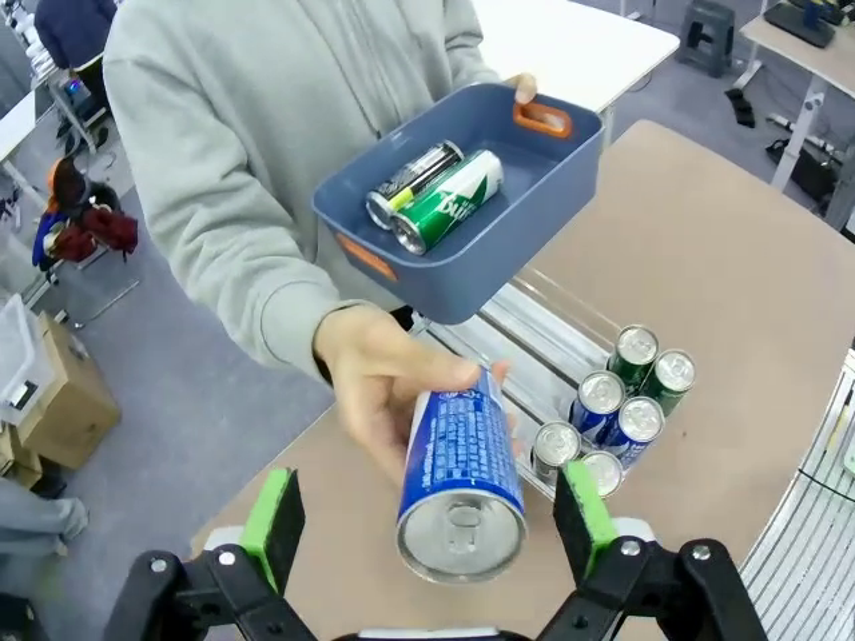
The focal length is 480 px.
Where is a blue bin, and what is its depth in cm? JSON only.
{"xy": [476, 273], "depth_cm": 41.5}
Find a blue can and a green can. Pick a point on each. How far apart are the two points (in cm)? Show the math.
Blue can: pixel (601, 397), depth ≈ 50.1 cm
Green can: pixel (470, 183), depth ≈ 47.9 cm
Offset in the image plane ≈ 26.8 cm
Depth offset = 50.1 - 47.9 = 2.2 cm
Distance = sqrt(offset in the image plane^2 + depth offset^2) = sqrt(26.8^2 + 2.2^2) = 26.9 cm
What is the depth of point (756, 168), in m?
1.938
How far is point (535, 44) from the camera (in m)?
1.138
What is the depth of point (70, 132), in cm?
350.1
